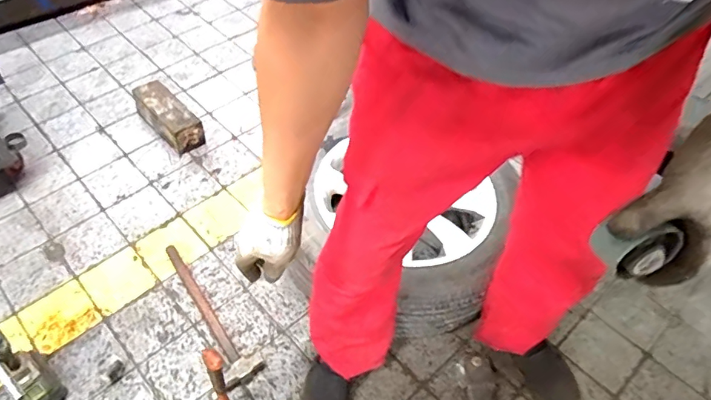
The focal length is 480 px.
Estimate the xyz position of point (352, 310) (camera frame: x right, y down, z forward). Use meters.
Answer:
(-0.008, 0.203, 0.864)

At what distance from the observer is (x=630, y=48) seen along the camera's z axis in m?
0.547

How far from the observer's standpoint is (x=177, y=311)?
3.705 ft

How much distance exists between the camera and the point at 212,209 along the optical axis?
52.69 inches

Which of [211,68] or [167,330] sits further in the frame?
[211,68]

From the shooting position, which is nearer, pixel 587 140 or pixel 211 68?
pixel 587 140

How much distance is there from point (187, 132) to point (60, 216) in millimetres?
426

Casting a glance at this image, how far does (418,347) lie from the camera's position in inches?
44.63

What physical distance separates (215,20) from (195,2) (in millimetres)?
149

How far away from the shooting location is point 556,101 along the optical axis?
57.4cm

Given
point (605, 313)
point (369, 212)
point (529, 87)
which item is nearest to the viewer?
point (529, 87)

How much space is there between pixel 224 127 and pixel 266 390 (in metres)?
0.869

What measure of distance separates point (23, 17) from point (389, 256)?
6.050ft

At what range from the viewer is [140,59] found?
1731 mm

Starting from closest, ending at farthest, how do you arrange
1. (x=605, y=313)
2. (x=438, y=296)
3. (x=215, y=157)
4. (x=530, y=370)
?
(x=438, y=296) → (x=530, y=370) → (x=605, y=313) → (x=215, y=157)

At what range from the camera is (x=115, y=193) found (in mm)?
1338

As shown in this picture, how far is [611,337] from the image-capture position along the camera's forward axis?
1.208 m

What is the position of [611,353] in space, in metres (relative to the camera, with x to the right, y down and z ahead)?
(0.611, 0.370, 1.186)

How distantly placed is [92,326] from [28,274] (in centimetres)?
24.0

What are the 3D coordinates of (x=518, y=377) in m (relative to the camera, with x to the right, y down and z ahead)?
(0.370, 0.409, 1.109)

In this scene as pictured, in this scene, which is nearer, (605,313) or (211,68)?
(605,313)

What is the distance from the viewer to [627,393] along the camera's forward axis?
1.121 metres

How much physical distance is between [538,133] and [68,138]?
1.429 m
